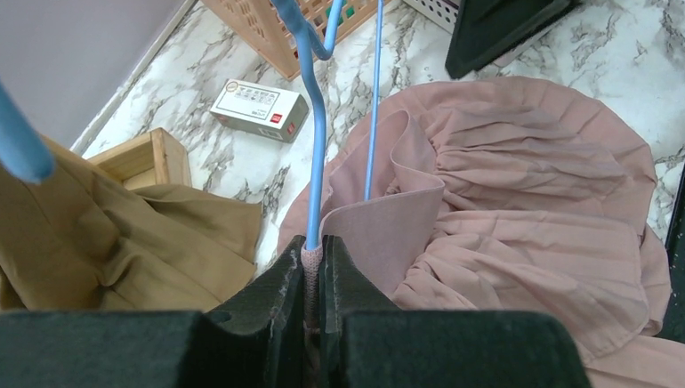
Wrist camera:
Report the depth value at point x=618, y=109. [mm] Number only.
399
Report the depth value at point x=94, y=111. [mm] Number only.
597
Report the depth value at point x=84, y=256. [mm] Number only.
332
Report the depth value at point x=571, y=120. [mm] Number only.
386
Report the depth value at point x=682, y=168. [mm] Number only.
361
Report the depth value at point x=319, y=262. [mm] Number only.
114
